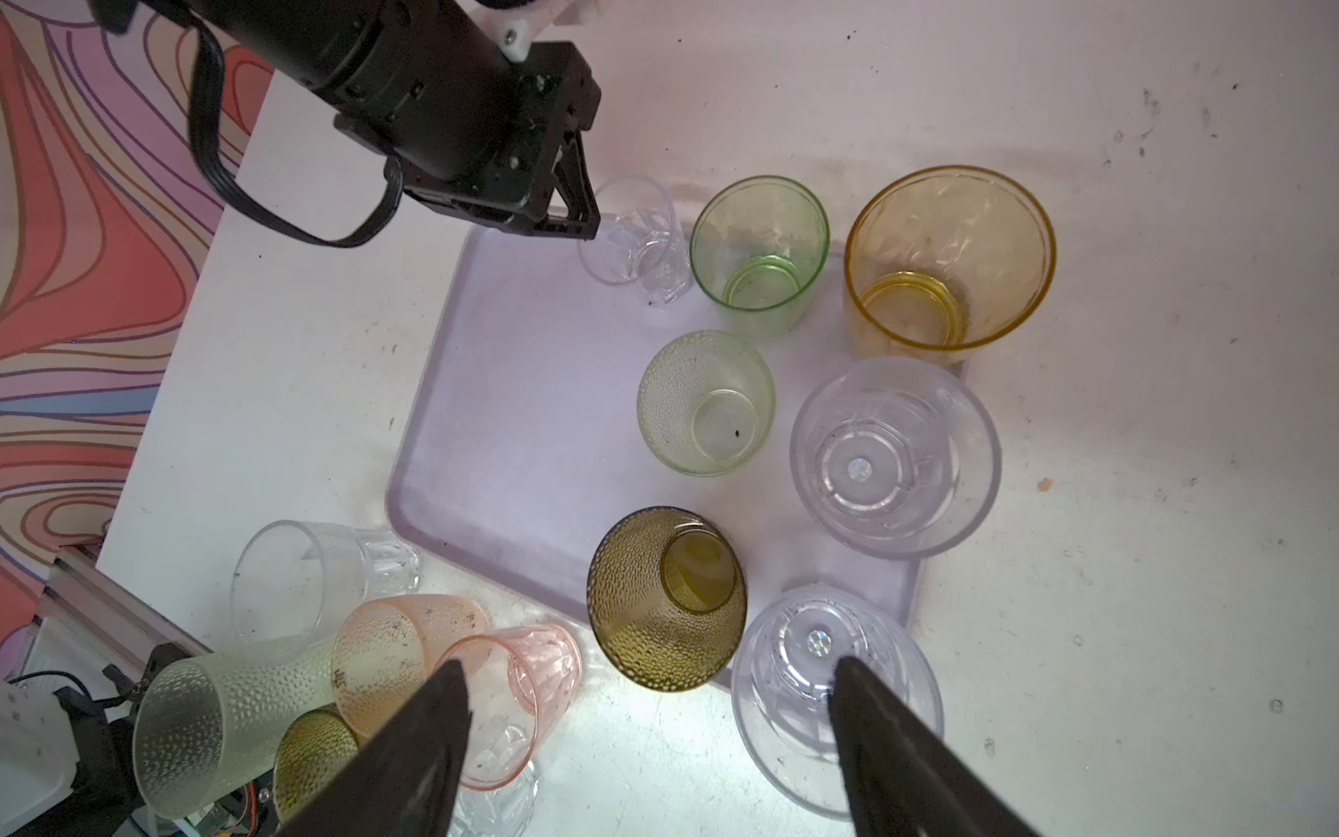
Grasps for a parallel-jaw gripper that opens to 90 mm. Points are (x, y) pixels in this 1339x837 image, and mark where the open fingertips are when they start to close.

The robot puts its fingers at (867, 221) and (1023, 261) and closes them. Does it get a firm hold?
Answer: No

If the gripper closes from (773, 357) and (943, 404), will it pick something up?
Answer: No

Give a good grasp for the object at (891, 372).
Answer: [[815, 342], [992, 398]]

